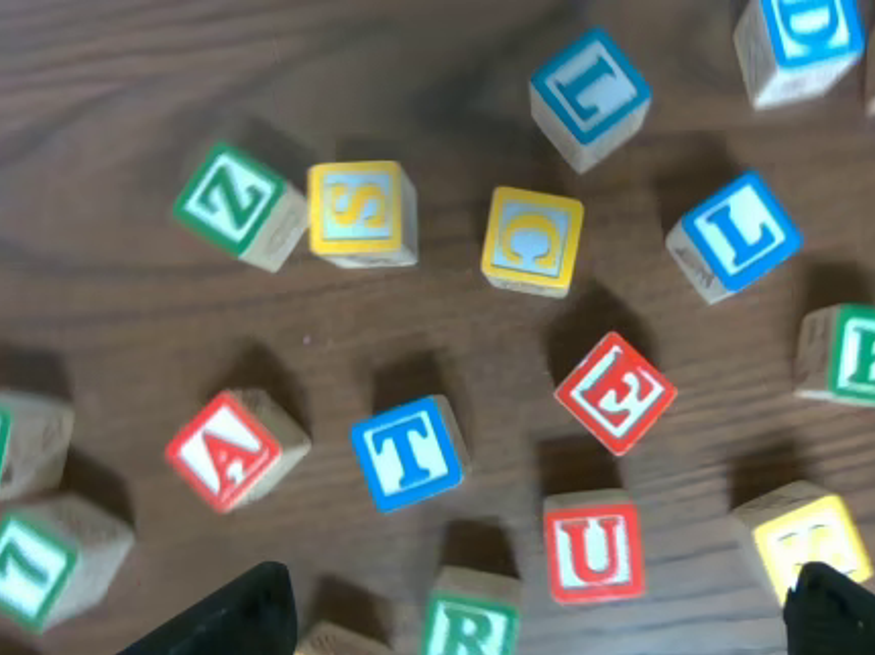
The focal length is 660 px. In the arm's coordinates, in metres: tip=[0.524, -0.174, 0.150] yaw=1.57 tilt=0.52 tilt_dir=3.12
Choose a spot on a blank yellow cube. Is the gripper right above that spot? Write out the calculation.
Blank yellow cube: pixel (796, 527)
Where the gripper would land: (528, 482)
Offset right in the picture: about 0.087 m
Offset up in the picture: about -0.010 m
Picture right, in the arm's axes = (cos(yaw), sin(yaw)) = (cos(1.57), sin(1.57)) = (0.001, 1.000)
Picture up, in the arm's axes = (-sin(yaw), cos(yaw)) = (-1.000, 0.001)
Move = offset right * picture right + offset up * picture up = 0.087 * (0.001, 1.000) + (-0.010) * (-1.000, 0.001) = (0.010, 0.087) m
Goal = tip + move = (0.524, -0.174) + (0.010, 0.087) = (0.534, -0.087) m
Distance to move = sqrt(0.010^2 + 0.087^2) = 0.088 m
Lined up (within 0.02 m)? 0.088 >= 0.02, so no
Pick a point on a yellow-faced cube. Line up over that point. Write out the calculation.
Yellow-faced cube: pixel (534, 230)
Where the gripper would land: (528, 482)
Offset right in the picture: about 0.001 m
Offset up in the picture: about 0.085 m
Picture right, in the arm's axes = (cos(yaw), sin(yaw)) = (cos(1.57), sin(1.57)) = (0.001, 1.000)
Picture up, in the arm's axes = (-sin(yaw), cos(yaw)) = (-1.000, 0.001)
Move = offset right * picture right + offset up * picture up = 0.001 * (0.001, 1.000) + 0.085 * (-1.000, 0.001) = (-0.085, 0.001) m
Goal = tip + move = (0.524, -0.174) + (-0.085, 0.001) = (0.439, -0.173) m
Distance to move = sqrt((-0.085)^2 + 0.001^2) = 0.085 m
Lined up before the move (within 0.02 m)? 0.085 >= 0.02, so no
